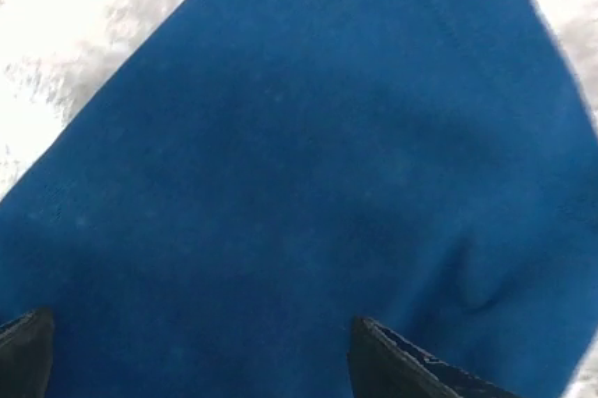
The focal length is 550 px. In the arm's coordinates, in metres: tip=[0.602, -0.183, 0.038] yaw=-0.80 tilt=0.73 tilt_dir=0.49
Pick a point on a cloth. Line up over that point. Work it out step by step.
Cloth: pixel (351, 132)
Spot straight below the gripper: (189, 311)
Gap right in the image ≈ 0.047 m
Gap up in the image ≈ 0.053 m
Image right, in the arm's axes = (cos(yaw), sin(yaw)) = (cos(-0.80), sin(-0.80)) = (0.697, -0.717)
Image up, in the arm's axes = (-sin(yaw), cos(yaw)) = (0.717, 0.697)
Move = gap right × image right + gap up × image up = 0.047 × (0.697, -0.717) + 0.053 × (0.717, 0.697) = (0.071, 0.003) m
Goal = tip + move = (0.602, -0.183) + (0.071, 0.003) = (0.673, -0.180) m
Distance to move = √(0.071² + 0.003²) = 0.071 m
Lined up already (within 0.02 m)? 0.071 ≥ 0.02, so no
